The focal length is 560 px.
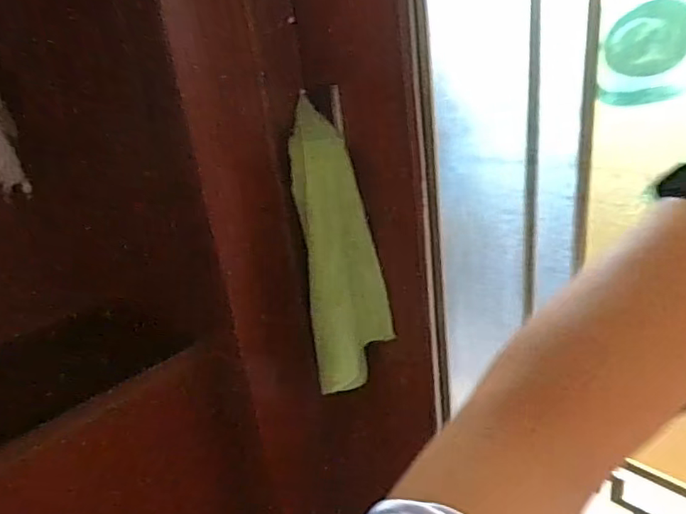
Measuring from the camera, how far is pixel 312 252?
0.57 m

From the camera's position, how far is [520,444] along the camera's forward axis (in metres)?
0.21

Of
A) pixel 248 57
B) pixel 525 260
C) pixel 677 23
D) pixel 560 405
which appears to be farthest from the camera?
pixel 248 57

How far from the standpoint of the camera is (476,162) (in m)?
0.48

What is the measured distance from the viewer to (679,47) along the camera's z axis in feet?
1.13

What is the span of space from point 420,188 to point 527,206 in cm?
11.0

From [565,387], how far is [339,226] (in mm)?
376

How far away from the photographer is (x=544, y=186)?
442 millimetres

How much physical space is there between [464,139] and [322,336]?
249mm

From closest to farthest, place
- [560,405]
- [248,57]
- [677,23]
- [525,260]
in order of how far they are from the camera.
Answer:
[560,405], [677,23], [525,260], [248,57]

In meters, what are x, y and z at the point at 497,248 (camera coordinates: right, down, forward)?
(0.138, -0.008, 0.496)

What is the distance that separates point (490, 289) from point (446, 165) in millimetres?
121

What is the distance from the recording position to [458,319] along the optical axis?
0.55 metres

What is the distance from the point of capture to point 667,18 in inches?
13.53

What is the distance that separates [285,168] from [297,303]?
0.15 metres

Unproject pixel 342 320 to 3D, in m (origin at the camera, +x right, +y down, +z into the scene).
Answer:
(0.000, 0.068, 0.593)

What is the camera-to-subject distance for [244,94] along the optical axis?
55.3cm

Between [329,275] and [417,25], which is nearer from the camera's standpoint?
[417,25]

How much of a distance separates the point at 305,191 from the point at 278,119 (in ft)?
0.27

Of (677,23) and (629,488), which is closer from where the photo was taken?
(677,23)

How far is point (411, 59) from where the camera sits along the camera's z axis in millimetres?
492

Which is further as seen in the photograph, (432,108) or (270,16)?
(270,16)

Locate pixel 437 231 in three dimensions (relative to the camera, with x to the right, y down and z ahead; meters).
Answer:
(0.093, -0.025, 0.543)
